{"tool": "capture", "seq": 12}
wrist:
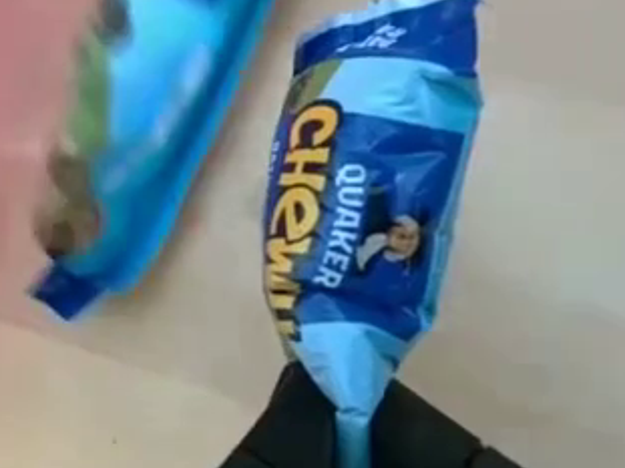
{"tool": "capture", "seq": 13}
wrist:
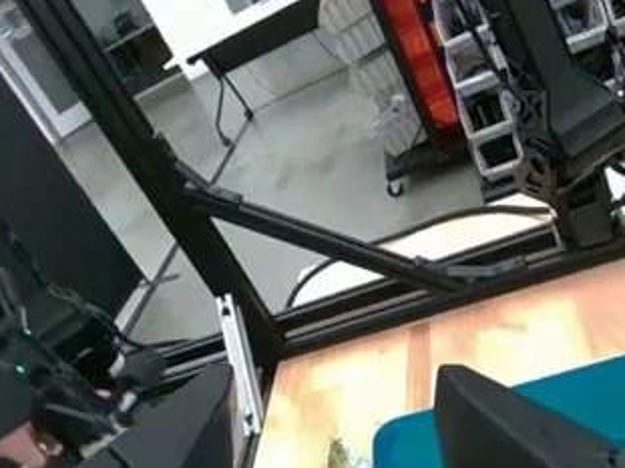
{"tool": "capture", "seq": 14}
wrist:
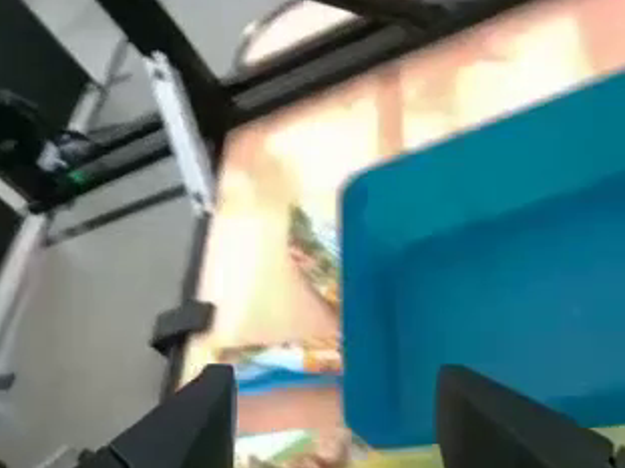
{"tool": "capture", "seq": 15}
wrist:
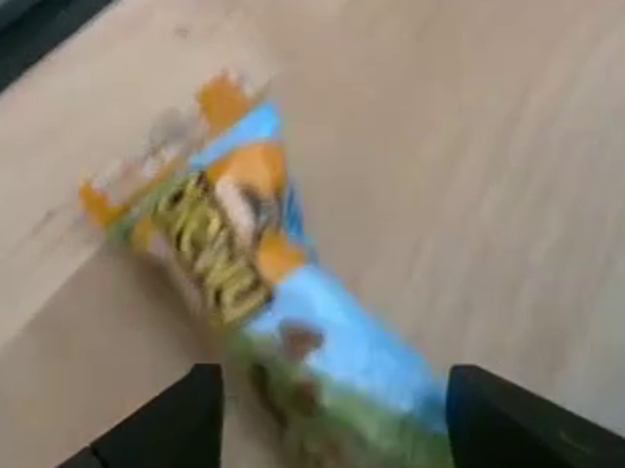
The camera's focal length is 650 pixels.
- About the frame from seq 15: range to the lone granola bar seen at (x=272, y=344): 11.4cm.
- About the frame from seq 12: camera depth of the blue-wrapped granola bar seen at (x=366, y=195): 8.8cm.
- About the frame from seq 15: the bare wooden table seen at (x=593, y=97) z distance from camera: 18.3cm.
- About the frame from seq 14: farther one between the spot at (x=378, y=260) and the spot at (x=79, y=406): The spot at (x=79, y=406).
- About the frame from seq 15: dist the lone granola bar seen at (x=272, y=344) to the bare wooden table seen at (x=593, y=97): 12.2cm.
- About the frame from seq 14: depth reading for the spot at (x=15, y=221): 256.8cm.
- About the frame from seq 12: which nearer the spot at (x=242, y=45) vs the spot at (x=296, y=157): The spot at (x=296, y=157).
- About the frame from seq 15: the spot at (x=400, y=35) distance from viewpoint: 18.1cm.
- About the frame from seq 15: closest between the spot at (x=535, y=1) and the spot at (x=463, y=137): The spot at (x=463, y=137).
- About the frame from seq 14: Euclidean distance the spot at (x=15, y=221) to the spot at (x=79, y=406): 106.4cm.
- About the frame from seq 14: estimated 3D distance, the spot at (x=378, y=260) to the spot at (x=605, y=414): 18.6cm.
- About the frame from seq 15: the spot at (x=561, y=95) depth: 18.2cm.
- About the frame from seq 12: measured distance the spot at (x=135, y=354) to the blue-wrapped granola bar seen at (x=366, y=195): 12.0cm.
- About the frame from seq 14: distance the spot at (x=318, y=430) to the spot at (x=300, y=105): 35.4cm.
